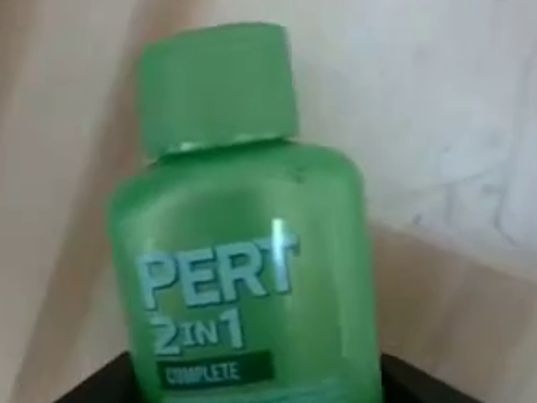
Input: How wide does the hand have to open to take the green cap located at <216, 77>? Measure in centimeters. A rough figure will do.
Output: 2 cm.
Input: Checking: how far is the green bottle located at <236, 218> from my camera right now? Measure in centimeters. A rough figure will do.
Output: 7 cm.
